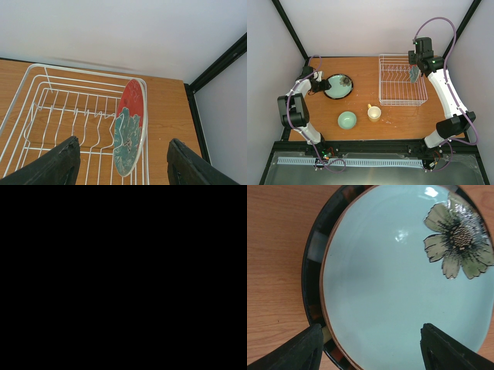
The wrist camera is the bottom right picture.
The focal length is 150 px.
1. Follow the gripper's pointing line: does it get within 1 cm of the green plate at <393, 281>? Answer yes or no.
no
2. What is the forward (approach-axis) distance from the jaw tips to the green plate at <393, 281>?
about 7.3 cm
